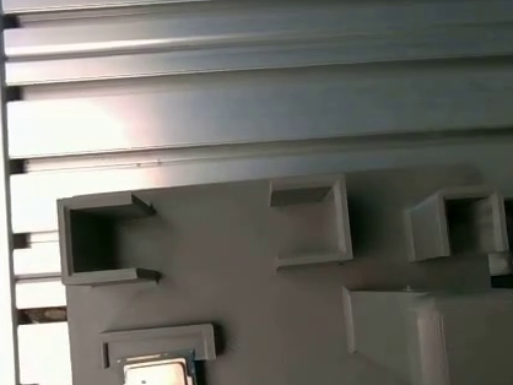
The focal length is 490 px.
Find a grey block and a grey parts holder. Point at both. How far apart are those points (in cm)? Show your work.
Grey block: pixel (311, 204), depth: about 24.8 cm
Grey parts holder: pixel (460, 220), depth: about 24.0 cm
Offset across the image: about 7.4 cm
Depth offset = 24.8 - 24.0 = 0.8 cm
Total distance = sqrt(offset across the image^2 + depth offset^2) = sqrt(7.4^2 + 0.8^2) = 7.4 cm
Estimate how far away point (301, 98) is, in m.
0.259
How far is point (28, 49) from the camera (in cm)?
25.9
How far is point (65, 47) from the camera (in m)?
0.259
